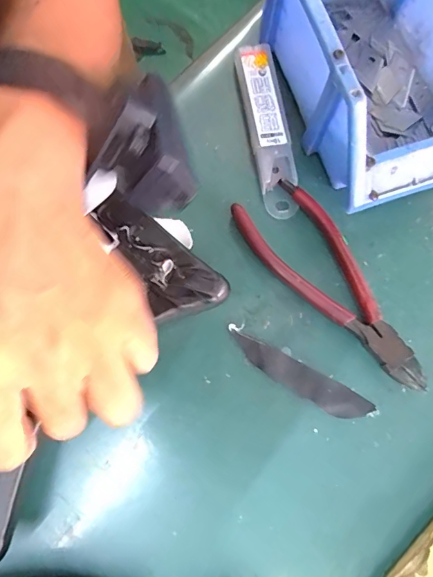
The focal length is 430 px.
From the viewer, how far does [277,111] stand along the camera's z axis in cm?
29.7

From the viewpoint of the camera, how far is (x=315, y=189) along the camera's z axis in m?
0.301

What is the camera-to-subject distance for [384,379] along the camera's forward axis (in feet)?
0.865

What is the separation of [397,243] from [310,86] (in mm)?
117

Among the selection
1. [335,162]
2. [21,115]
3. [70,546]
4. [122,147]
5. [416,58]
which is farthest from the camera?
[416,58]

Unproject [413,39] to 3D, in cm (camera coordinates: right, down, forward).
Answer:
(14.7, -18.6, 32.1)

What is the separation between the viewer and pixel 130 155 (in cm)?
19.7

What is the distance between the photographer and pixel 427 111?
1.012 ft

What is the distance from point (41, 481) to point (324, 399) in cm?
16.8

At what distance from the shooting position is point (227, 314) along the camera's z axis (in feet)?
0.881

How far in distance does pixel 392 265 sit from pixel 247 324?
104 mm

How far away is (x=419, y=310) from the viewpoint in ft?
0.913

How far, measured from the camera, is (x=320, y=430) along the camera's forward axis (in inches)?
10.00

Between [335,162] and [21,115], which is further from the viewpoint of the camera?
[335,162]

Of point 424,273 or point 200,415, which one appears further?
point 424,273

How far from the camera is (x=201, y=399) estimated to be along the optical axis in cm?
25.7

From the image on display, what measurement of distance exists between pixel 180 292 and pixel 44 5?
15.4 centimetres

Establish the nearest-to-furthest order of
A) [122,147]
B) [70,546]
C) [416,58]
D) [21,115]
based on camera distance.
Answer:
1. [21,115]
2. [122,147]
3. [70,546]
4. [416,58]

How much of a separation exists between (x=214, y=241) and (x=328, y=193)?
0.088m

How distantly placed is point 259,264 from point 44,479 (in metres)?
0.179

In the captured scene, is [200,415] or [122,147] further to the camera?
[200,415]

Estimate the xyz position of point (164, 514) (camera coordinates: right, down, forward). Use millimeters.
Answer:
(-29, 126, 240)

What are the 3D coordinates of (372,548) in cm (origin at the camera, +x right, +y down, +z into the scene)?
(8.5, 14.2, 23.6)
